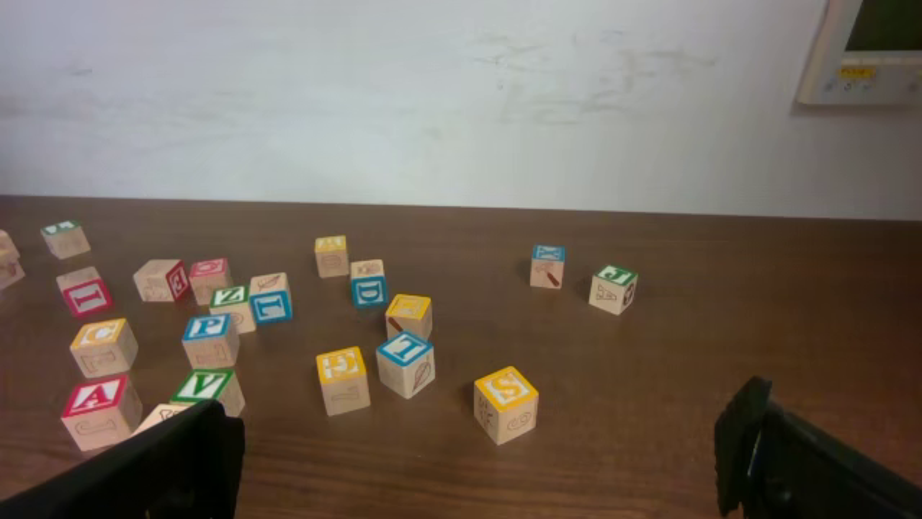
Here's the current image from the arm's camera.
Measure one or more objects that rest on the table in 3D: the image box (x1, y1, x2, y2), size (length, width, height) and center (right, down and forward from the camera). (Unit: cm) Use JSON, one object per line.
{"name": "wooden alphabet block", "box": [474, 366, 539, 445], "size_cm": [3.3, 3.0, 3.3], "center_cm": [2.9, 9.8, 30.8]}
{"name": "wooden alphabet block", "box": [317, 346, 370, 417], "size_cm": [3.1, 2.8, 3.2], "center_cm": [-8.2, 8.7, 32.9]}
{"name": "wooden alphabet block", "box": [376, 332, 435, 399], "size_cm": [3.2, 3.1, 3.3], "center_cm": [-4.0, 7.9, 34.2]}

